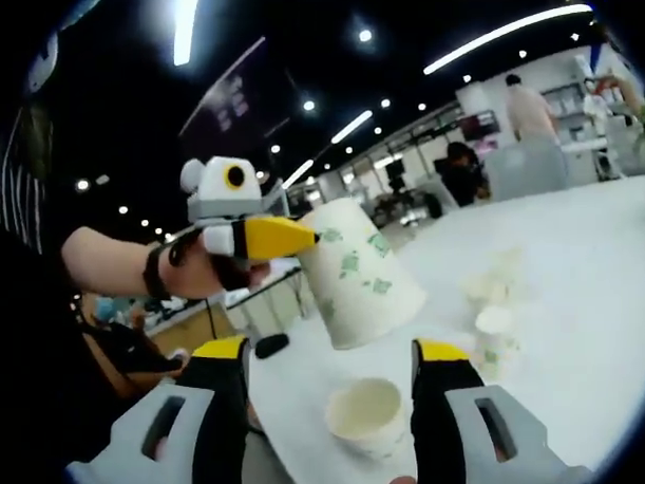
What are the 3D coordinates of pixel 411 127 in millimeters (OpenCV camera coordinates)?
(2233, -2917, 4849)

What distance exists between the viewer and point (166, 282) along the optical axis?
21.0cm

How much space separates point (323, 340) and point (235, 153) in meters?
0.622

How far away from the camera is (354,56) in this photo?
2.399 meters

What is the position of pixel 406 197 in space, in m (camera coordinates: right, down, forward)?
(2.060, -1.101, 5.145)

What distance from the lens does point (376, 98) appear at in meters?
3.735

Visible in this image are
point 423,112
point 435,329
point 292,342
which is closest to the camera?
point 435,329

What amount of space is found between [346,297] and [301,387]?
1.016 ft

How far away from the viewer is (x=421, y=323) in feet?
1.217

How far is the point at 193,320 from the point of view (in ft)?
4.994

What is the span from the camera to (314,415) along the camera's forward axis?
10.10 inches

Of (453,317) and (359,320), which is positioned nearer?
(359,320)

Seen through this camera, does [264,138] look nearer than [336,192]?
Yes

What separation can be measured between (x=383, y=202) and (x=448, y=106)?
304.9 cm

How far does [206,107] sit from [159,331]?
1.640 metres

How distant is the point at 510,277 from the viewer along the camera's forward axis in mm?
240

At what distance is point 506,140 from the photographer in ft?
9.467

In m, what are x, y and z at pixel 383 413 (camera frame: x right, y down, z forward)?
(0.051, 0.146, 0.144)

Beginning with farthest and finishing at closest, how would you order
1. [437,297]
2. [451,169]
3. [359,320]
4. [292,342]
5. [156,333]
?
[451,169], [156,333], [292,342], [437,297], [359,320]

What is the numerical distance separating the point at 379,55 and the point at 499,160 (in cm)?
296.5

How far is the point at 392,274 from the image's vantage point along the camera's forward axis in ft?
0.414

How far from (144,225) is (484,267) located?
6.249 metres
